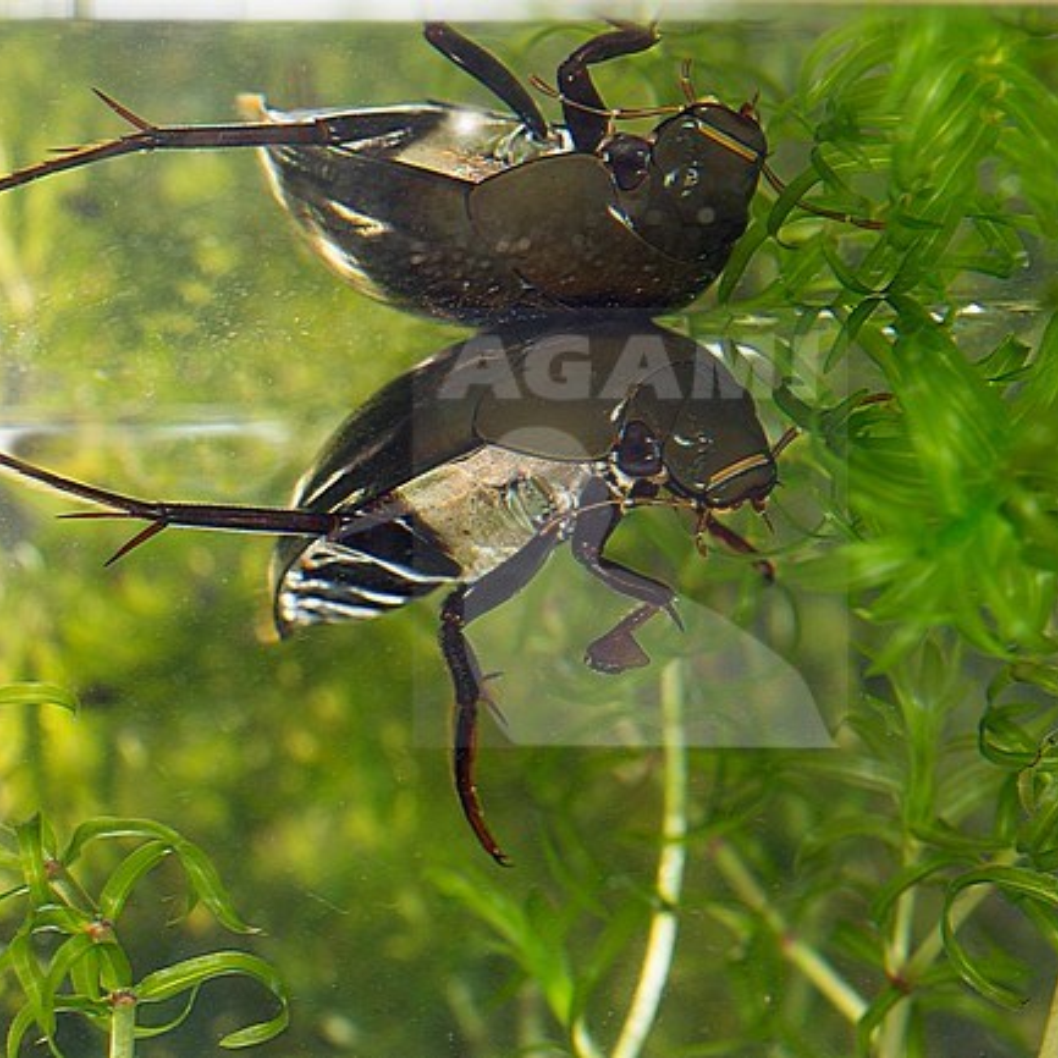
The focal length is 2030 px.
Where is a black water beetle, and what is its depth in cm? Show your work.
Location: (494, 487)
Edge pixels: (113, 560), (758, 421)
Span in pixels = √((758 − 113)² + (560 − 421)²) = 660 px
True span ≈ 5.6 cm
Distance from the camera = focal length × true span ÷ span in pixels = 2030 × 5.6 ÷ 660 = 17.2 cm
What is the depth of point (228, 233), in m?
0.189
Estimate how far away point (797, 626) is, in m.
0.183
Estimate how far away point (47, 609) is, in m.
0.187
